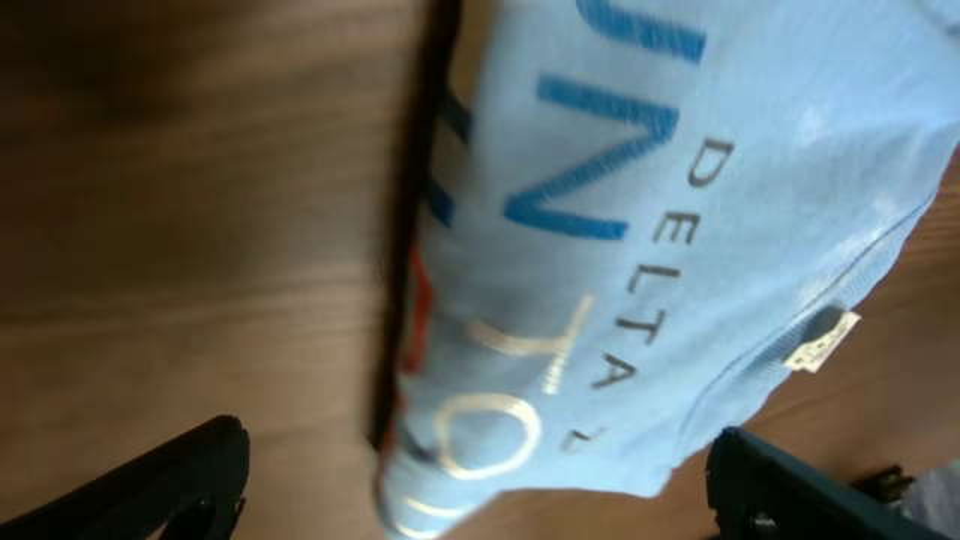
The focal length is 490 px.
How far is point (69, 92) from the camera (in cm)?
10.6
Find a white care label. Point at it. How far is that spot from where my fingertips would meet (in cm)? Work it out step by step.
Where the fingertips would meet: pixel (476, 443), depth ≈ 9.5 cm
White care label: pixel (815, 351), depth ≈ 16.9 cm
Ahead = object depth − fingertip depth = 16.9 − 9.5 = 7.4 cm
Right of the fingertips ≈ 11.8 cm
Down from the fingertips ≈ -0.6 cm
Distance = √(ahead² + right² + down²) = √(7.4² + 11.8² + (-0.6)²) = 13.9 cm
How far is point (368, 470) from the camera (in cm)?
22.2
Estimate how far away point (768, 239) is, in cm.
13.5
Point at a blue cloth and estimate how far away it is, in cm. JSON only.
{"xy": [695, 147], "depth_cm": 11.1}
